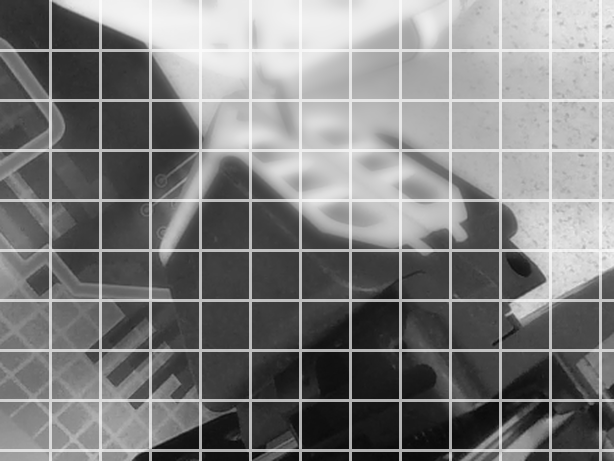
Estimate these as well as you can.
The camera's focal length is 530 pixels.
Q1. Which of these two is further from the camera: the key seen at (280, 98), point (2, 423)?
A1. Of the pair the key seen at (280, 98) and point (2, 423), the one farther out is point (2, 423).

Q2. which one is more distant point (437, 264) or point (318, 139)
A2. Measured from the camera, the farther of point (437, 264) and point (318, 139) is point (318, 139).

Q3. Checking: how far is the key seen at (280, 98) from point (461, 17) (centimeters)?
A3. The direct distance between the key seen at (280, 98) and point (461, 17) works out to 31.4 centimeters.

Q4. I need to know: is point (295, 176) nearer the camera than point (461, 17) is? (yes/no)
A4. Yes

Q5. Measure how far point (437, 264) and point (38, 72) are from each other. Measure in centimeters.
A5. Straight-line distance, point (437, 264) to point (38, 72): 62.2 centimeters.

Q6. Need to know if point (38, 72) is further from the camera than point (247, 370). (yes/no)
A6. Yes

